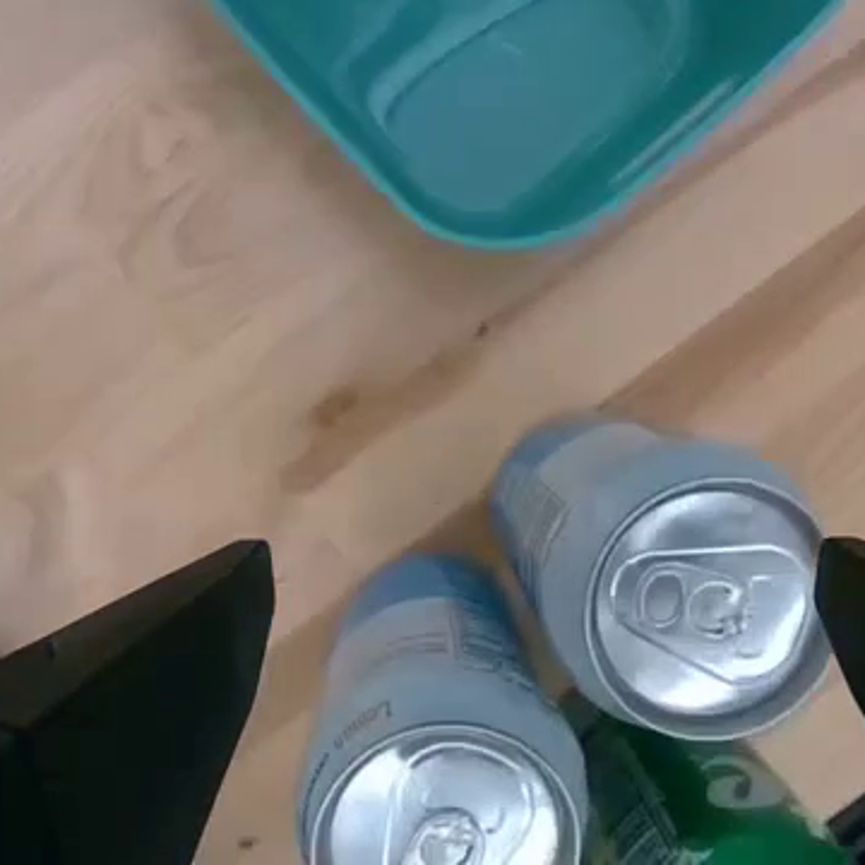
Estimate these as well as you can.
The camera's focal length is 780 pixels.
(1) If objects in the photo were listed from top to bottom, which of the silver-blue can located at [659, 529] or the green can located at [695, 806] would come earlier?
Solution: The silver-blue can.
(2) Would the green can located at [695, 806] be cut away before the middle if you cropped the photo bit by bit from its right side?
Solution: Yes.
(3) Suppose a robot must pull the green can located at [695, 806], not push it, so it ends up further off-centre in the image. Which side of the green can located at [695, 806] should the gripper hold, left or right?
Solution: Right.
